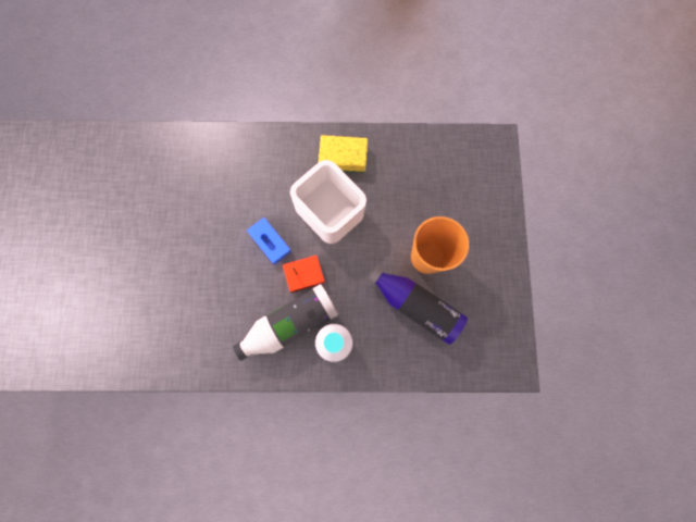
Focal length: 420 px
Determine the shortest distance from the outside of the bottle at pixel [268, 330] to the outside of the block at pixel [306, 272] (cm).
Approx. 0.6 centimetres.
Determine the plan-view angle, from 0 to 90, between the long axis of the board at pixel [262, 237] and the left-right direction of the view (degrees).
Approx. 51 degrees.
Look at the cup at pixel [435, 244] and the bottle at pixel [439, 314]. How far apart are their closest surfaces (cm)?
Approx. 2.6 centimetres.
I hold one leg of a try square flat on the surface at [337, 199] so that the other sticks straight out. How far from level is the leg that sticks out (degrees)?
Approx. 89 degrees.
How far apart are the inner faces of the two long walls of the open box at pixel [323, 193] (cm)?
Approx. 8.2 centimetres.
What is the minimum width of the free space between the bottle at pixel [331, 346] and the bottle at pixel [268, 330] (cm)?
Approx. 1.1 centimetres.
